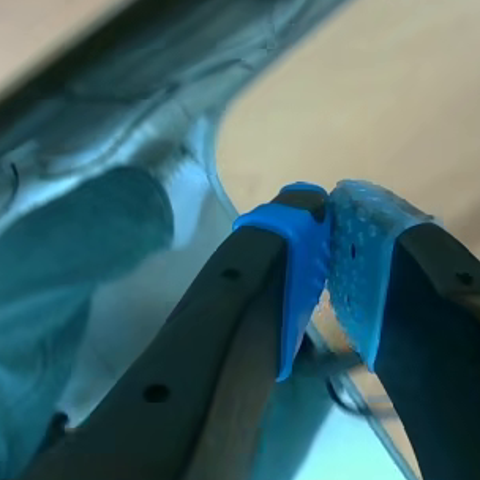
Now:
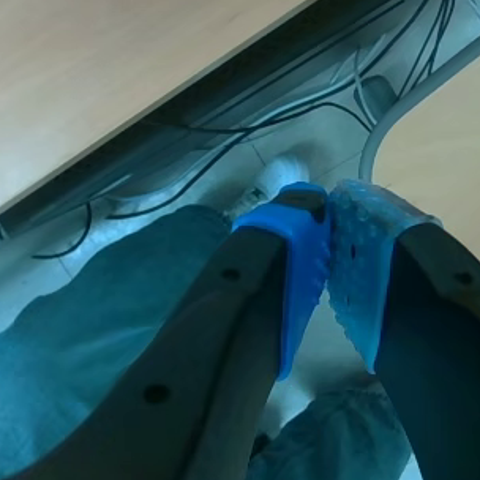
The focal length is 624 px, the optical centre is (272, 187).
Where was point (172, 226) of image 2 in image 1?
[99, 187]
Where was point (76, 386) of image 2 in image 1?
out of view
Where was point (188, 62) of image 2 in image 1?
[33, 43]
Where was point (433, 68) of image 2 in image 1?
hidden
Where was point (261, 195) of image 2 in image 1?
[187, 153]
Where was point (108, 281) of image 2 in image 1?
[25, 246]
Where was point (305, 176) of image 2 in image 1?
hidden
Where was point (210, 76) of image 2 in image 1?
[87, 47]
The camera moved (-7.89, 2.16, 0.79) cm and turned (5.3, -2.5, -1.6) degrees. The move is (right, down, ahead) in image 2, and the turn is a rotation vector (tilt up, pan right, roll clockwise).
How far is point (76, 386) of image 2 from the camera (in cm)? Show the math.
Match in image 1: out of view, so can't triangulate
Estimated depth ≈ 72.6 cm
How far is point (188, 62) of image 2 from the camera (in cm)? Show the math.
Match in image 1: (33, 43)
Lens distortion: small
Without the rotation = (33, 43) rotated by (-5.3, 2.5, 1.6) degrees = (71, 98)
Parallax in x = 71 − 188 = -117 px
Pixels from centre = 71 − 272 = -201 px
Depth = (focal length × move right − pixels from centre × move ahead) / parallax = (624 × (-7.89) − (-201) × 0.79) / (-117) = (-4923.36 − (-158.79)) / (-117) = -4764.57 / (-117) = 40.7 cm
